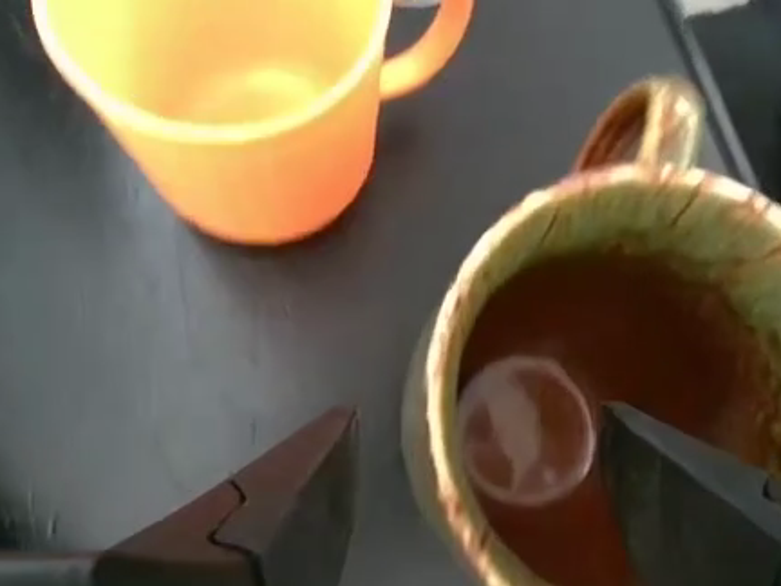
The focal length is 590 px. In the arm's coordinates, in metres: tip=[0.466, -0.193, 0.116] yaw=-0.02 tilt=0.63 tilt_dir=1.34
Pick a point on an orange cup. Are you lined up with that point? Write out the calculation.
Orange cup: at (232, 87)
Where the gripper would land if it went straight down: (409, 461)
Offset right in the picture ~ -0.074 m
Offset up in the picture ~ 0.144 m
Picture right, in the arm's axes = (cos(yaw), sin(yaw)) = (cos(-0.02), sin(-0.02)) = (1.000, -0.020)
Picture up, in the arm's axes = (-sin(yaw), cos(yaw)) = (0.020, 1.000)
Move = offset right * picture right + offset up * picture up = -0.074 * (1.000, -0.020) + 0.144 * (0.020, 1.000) = (-0.071, 0.145) m
Goal = tip + move = (0.466, -0.193) + (-0.071, 0.145) = (0.395, -0.048) m
Distance to move = sqrt((-0.071)**2 + 0.145**2) = 0.161 m
Lined up (within 0.02 m)? 0.161 >= 0.02, so no
